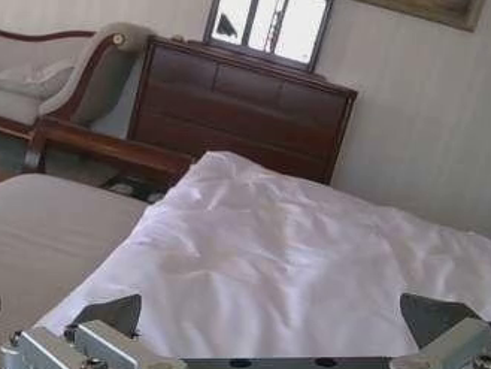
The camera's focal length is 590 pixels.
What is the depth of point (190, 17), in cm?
343.9
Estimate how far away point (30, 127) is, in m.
2.89
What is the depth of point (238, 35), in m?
3.43
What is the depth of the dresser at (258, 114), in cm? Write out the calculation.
Actual size ≈ 110.2 cm
Endpoints: (139, 83), (342, 137)
Size in the image = √((342 − 139)² + (137 − 83)²) = 210 px
Depth = focal length × actual size / size in the image = 590 × 110.2 / 210 = 309.6 cm
